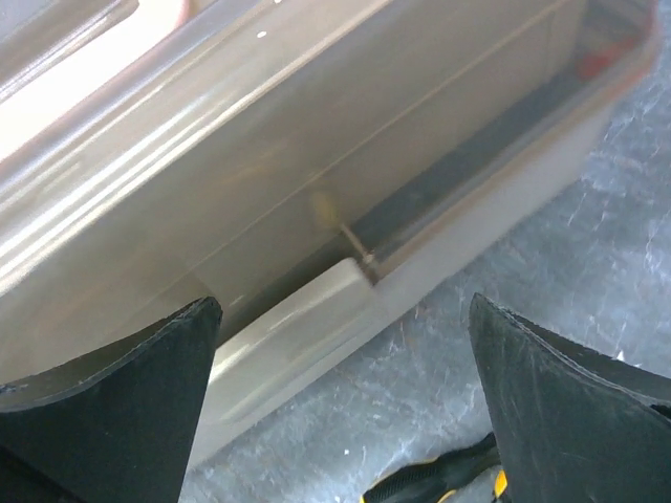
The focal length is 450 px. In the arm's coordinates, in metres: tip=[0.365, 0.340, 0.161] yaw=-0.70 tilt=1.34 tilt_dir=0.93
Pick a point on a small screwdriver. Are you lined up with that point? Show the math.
Small screwdriver: at (424, 482)
Going straight down, the gripper lands at: (406, 381)
Offset right in the picture ≈ 0.009 m
Offset up in the picture ≈ -0.055 m
Picture right, in the arm's axes = (cos(yaw), sin(yaw)) = (cos(-0.70), sin(-0.70)) = (0.765, -0.644)
Picture up, in the arm's axes = (-sin(yaw), cos(yaw)) = (0.644, 0.765)
Move = offset right × picture right + offset up × picture up = 0.009 × (0.765, -0.644) + (-0.055) × (0.644, 0.765) = (-0.029, -0.048) m
Goal = tip + move = (0.365, 0.340) + (-0.029, -0.048) = (0.336, 0.292) m
Distance to move = √((-0.029)² + (-0.048)²) = 0.056 m
Lined up (within 0.02 m)? 0.056 ≥ 0.02, so no
